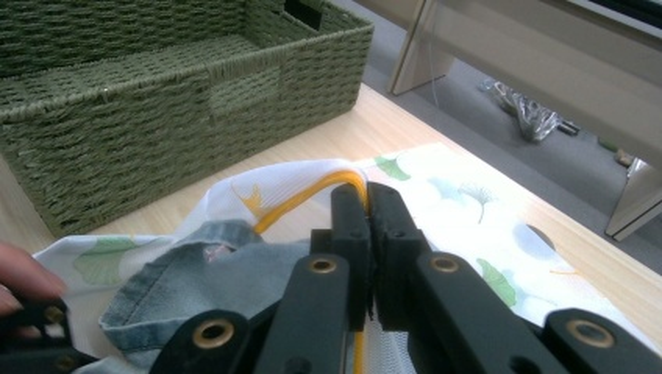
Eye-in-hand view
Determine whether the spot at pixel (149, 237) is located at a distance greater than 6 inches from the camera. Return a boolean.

True

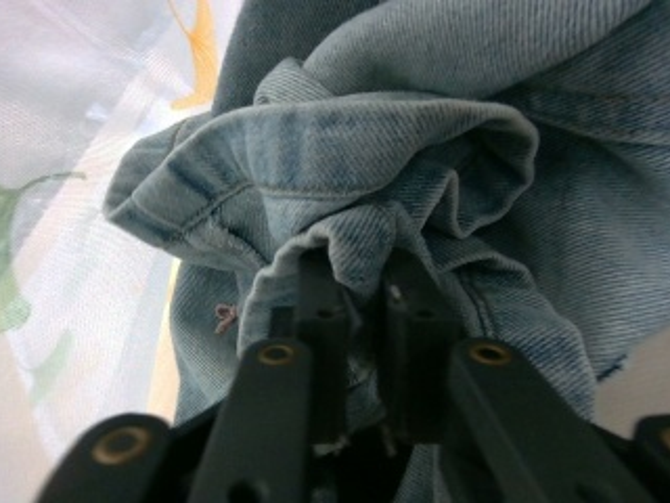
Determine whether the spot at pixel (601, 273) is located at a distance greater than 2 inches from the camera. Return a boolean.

True

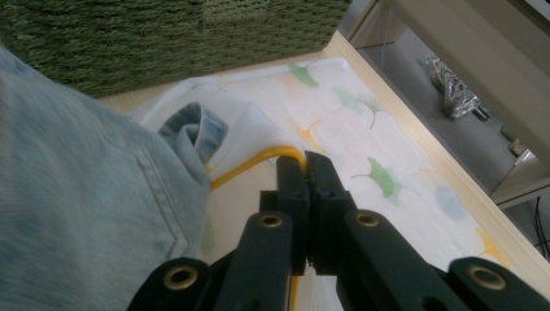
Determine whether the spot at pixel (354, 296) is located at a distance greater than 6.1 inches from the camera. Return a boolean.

False

